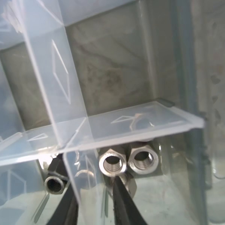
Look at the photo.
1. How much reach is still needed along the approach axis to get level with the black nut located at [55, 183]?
The black nut located at [55, 183]: 0.021 m.
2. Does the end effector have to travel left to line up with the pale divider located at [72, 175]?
yes
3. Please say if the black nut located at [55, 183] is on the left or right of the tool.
Looks like left.
